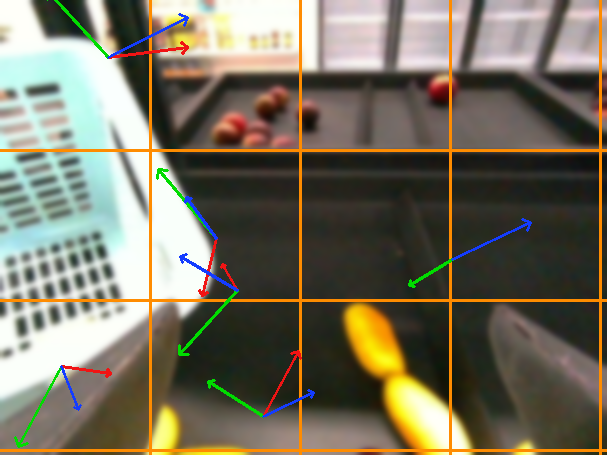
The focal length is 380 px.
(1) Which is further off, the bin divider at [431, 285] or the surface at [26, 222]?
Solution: The bin divider at [431, 285]
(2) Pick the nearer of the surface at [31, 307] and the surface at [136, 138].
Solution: The surface at [136, 138]
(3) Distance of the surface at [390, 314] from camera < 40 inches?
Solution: Yes
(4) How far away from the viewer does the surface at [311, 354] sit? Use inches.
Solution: Around 21.8 inches
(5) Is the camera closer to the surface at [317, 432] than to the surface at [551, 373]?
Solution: No
